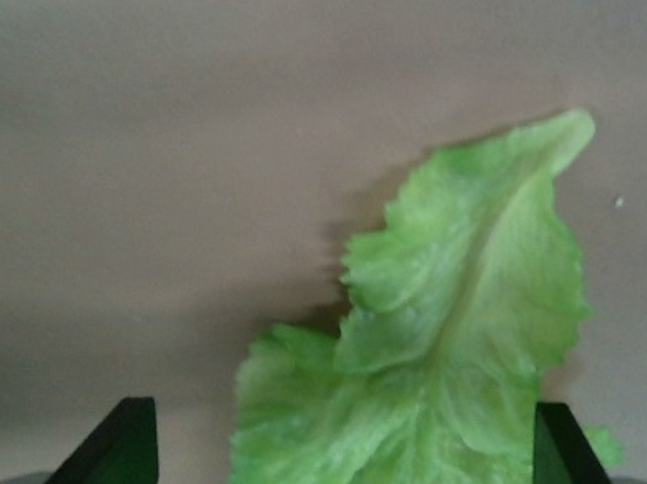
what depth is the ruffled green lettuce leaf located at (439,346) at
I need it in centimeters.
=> 17.8 cm
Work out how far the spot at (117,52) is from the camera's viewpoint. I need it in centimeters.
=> 15.3 cm
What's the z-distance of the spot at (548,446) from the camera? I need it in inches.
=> 5.2 in
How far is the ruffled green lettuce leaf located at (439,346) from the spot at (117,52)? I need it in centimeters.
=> 11.2 cm
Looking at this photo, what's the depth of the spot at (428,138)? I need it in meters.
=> 0.161 m
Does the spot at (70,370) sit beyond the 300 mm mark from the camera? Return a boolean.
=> false
